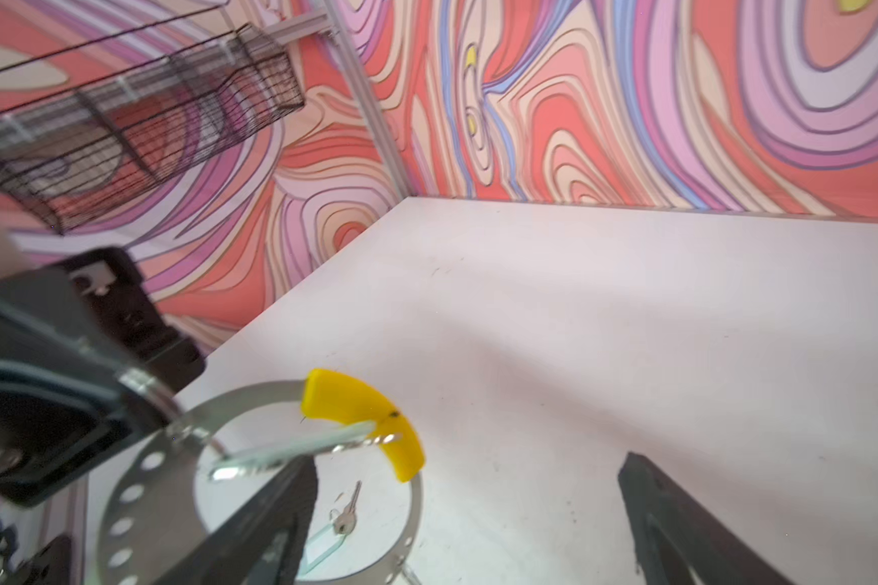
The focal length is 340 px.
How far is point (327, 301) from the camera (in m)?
0.598
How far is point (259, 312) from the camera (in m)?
0.702
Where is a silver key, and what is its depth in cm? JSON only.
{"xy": [344, 523], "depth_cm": 29.5}
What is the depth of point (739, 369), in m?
0.279
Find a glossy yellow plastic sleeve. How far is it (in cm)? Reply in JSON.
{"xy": [340, 398], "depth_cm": 13.1}
